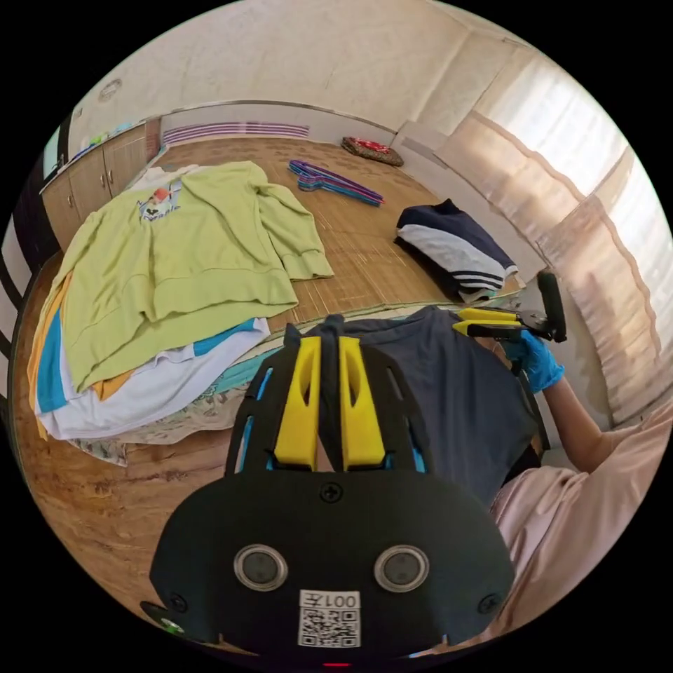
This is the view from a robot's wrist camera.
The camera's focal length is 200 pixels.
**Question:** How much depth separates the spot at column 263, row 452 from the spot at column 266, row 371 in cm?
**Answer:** 3.2 centimeters, approximately.

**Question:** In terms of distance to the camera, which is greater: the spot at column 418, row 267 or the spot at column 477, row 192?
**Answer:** The spot at column 477, row 192 is farther.

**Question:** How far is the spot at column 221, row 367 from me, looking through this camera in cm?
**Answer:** Maybe 21.8 centimeters.

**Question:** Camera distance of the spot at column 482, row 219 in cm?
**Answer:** Roughly 106.6 centimeters.

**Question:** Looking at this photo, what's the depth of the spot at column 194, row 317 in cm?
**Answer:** 23.9 centimeters from the camera.

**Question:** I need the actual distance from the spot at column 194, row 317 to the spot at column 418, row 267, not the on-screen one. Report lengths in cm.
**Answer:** It comes to 54.1 centimeters.

